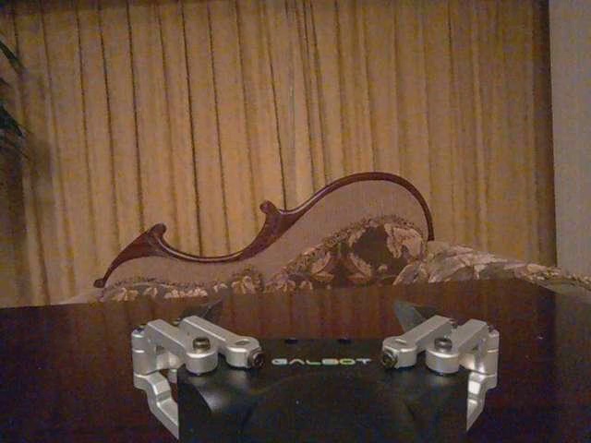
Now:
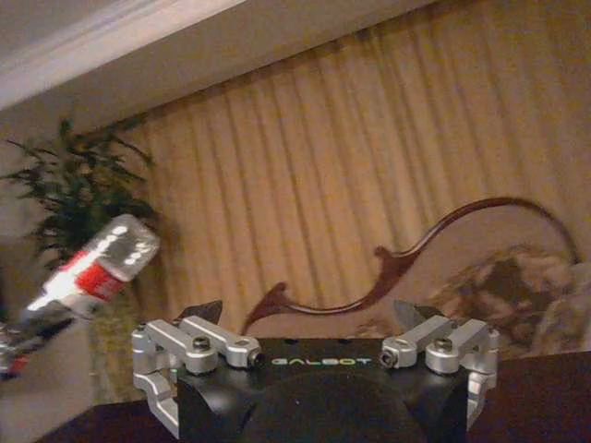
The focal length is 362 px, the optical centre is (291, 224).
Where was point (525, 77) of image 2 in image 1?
[424, 71]
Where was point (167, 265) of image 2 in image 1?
[29, 191]
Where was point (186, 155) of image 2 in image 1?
[68, 67]
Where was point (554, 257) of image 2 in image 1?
[414, 230]
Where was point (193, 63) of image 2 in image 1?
out of view
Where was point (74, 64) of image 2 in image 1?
out of view
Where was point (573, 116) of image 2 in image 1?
[453, 116]
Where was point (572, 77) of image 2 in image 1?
[459, 81]
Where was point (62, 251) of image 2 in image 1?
out of view
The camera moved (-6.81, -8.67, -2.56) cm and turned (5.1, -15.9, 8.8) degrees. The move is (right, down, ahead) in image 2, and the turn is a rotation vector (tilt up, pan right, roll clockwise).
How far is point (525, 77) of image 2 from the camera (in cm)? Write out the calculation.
In image 1: (424, 71)
Lens distortion: small
With the camera's turn undone = (424, 71) rotated by (-5.1, 15.9, -8.8) degrees = (519, 60)
Disparity in y = 60 - 77 = -17 px
Pixels from centre = 60 - 224 = -164 px
Depth = (focal length * move down - pixels from centre * move ahead) / disparity = (362 * (-8.67) - (-164) * (-2.56)) / (-17) = (-3138.54 - 419.84) / (-17) = -3558.38 / (-17) = 209.3 cm
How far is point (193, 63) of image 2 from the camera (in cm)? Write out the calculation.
In image 1: out of view, so can't triangulate
Estimated depth ~ 218.2 cm
